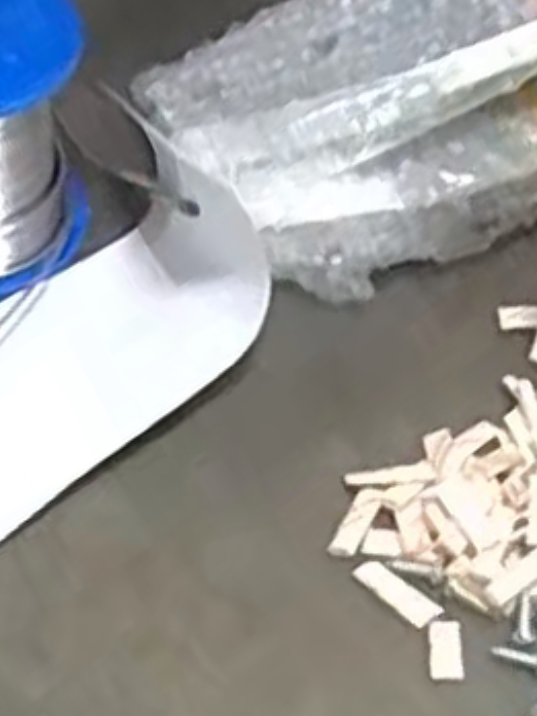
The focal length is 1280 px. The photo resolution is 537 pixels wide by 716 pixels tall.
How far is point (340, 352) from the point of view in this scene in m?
0.34

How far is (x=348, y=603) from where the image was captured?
0.29 metres

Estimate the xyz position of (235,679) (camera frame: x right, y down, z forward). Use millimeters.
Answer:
(-7, 72, 278)

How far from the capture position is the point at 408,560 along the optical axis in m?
0.29

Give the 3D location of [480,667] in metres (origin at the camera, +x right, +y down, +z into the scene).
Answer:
(0.048, 0.070, 0.281)

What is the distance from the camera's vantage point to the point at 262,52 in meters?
0.36

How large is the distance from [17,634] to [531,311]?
0.16 metres

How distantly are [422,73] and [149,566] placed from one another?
0.483 feet

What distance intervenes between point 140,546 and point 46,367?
0.06 m

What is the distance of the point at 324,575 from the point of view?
29.5cm

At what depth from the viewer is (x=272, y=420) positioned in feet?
1.06

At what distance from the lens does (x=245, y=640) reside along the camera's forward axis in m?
0.28

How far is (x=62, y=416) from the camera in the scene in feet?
1.03

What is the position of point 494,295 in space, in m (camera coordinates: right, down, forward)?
(0.061, -0.016, 0.353)

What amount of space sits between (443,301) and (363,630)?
0.340ft

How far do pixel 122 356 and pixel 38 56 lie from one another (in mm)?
73

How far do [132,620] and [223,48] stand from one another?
6.54 inches

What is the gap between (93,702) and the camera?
27.0 cm
